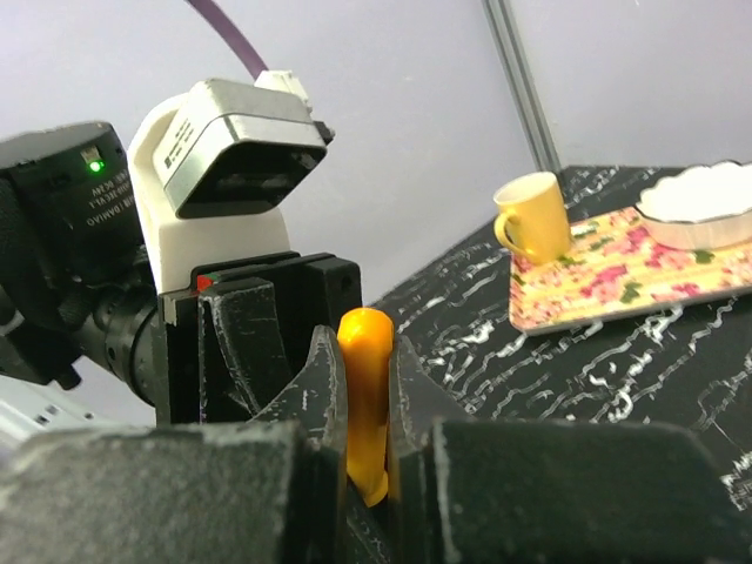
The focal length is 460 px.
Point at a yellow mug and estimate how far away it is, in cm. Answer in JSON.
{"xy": [531, 226], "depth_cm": 58.3}
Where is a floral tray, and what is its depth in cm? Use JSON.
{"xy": [617, 273], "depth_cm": 53.1}
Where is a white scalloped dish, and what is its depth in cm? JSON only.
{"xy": [696, 206], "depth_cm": 53.1}
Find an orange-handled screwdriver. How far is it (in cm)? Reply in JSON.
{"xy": [367, 329], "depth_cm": 12.0}
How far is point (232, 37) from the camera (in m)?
0.174
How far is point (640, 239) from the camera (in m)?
0.564
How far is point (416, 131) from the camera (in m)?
0.763
